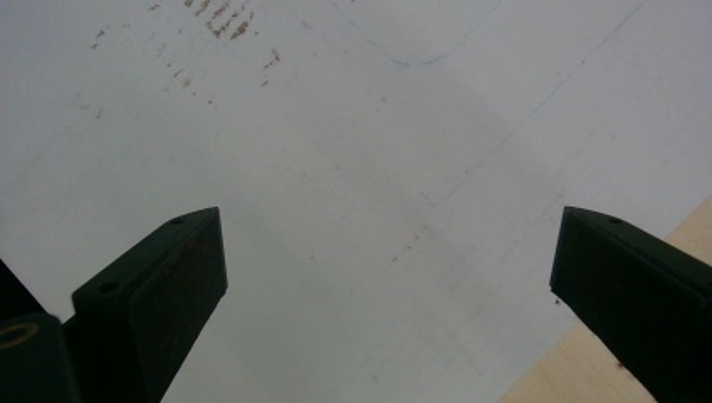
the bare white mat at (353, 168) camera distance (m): 0.254
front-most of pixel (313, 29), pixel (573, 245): pixel (573, 245)
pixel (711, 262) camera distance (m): 0.238
